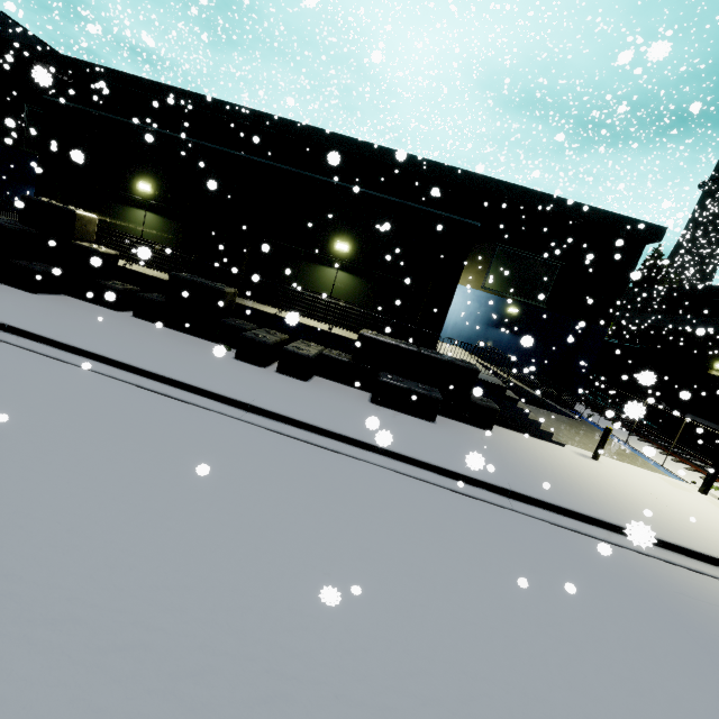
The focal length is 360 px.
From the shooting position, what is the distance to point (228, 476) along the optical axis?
5703mm

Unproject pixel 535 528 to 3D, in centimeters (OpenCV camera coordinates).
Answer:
(342, 328, 698)

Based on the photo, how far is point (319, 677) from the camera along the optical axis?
10.7 ft

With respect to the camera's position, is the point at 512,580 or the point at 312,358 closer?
the point at 512,580

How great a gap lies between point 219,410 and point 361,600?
4.95m

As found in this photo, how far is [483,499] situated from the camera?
7.40 meters

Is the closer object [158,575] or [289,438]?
[158,575]

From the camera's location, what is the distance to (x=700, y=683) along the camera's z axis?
451 centimetres

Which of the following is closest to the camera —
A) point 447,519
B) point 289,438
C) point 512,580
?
point 512,580

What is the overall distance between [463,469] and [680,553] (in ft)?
15.7

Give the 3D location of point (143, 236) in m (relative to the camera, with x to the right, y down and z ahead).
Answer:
(-8.70, -4.95, 14.46)

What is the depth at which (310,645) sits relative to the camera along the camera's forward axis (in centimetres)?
351

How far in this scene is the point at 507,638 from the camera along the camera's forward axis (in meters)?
4.29

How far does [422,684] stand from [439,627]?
75 cm

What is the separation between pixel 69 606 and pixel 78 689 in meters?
0.76

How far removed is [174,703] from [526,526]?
629 centimetres

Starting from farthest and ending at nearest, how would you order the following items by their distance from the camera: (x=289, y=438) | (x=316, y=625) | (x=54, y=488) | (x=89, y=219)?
(x=89, y=219), (x=289, y=438), (x=54, y=488), (x=316, y=625)

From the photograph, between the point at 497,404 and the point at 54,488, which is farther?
the point at 497,404

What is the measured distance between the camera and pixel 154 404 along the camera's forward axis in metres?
7.26

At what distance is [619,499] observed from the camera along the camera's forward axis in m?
9.09

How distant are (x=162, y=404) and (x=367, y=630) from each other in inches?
227

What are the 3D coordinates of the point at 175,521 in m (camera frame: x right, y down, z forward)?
(-2.30, 2.04, 4.51)

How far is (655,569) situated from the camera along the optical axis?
270 inches
